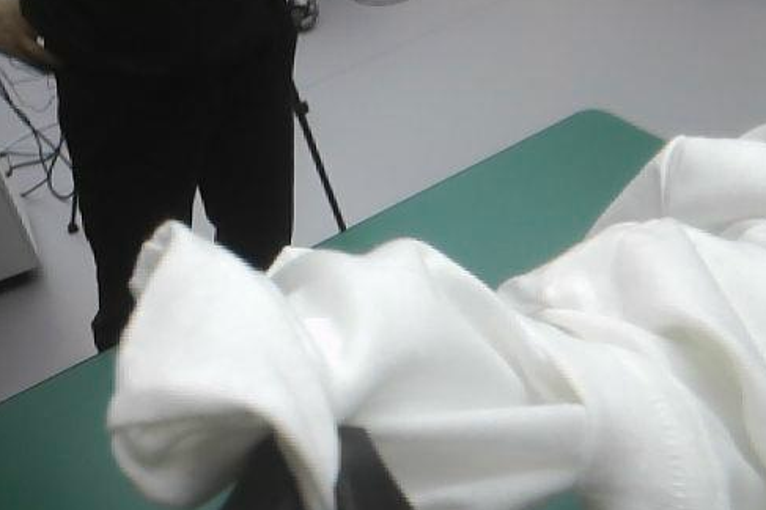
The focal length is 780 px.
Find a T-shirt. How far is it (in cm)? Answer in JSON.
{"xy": [129, 5], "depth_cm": 103.2}
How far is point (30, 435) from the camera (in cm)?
74.9
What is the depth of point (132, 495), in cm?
68.5
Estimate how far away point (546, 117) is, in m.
2.415
